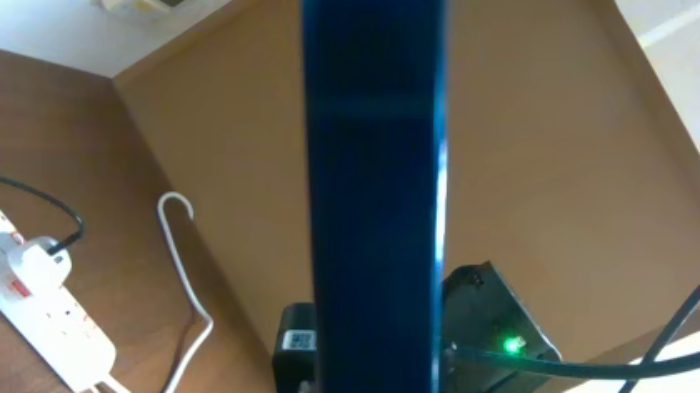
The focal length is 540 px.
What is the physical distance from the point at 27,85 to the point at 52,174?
0.140m

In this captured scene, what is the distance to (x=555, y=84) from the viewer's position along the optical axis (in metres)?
0.821

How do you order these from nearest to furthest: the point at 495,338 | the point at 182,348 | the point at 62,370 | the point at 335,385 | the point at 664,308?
the point at 335,385 < the point at 495,338 < the point at 62,370 < the point at 182,348 < the point at 664,308

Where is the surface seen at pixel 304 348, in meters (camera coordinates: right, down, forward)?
(-0.016, 0.053, 0.187)

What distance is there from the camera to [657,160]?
2.610 ft

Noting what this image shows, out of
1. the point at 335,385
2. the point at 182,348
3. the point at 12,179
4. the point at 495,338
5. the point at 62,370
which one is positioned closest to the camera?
the point at 335,385

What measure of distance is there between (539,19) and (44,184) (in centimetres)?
72.0

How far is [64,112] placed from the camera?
0.782 meters

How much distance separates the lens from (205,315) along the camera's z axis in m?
0.830

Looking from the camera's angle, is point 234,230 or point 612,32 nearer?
point 612,32

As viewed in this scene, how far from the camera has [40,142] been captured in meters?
0.699

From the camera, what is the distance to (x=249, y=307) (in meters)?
0.991

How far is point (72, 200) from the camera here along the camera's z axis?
69.7 centimetres

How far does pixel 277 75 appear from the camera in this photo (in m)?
0.965

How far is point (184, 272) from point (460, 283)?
2.100 feet

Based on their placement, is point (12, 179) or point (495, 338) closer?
point (495, 338)

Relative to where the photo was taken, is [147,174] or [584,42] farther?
[147,174]

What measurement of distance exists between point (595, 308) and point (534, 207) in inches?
7.38

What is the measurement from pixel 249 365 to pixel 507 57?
2.108 ft

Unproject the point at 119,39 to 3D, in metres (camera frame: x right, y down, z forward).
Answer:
(-0.351, -0.240, 0.855)

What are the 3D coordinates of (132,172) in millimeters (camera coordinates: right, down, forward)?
(-339, -37, 869)

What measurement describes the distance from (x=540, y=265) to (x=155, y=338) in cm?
57.1

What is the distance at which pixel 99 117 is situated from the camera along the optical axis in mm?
867
